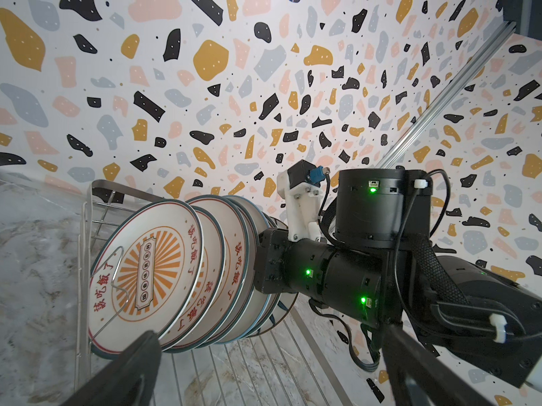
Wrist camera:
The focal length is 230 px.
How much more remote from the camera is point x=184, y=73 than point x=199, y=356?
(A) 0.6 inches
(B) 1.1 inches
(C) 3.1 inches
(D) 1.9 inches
(C)
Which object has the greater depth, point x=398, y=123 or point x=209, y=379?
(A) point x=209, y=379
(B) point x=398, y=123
(B)
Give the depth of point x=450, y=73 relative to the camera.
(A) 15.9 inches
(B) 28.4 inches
(B)
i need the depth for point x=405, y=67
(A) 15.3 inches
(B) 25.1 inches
(B)
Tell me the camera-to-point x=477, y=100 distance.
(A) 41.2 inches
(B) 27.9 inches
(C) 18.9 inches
(B)
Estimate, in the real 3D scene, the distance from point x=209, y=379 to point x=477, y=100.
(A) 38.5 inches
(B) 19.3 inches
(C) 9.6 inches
(A)
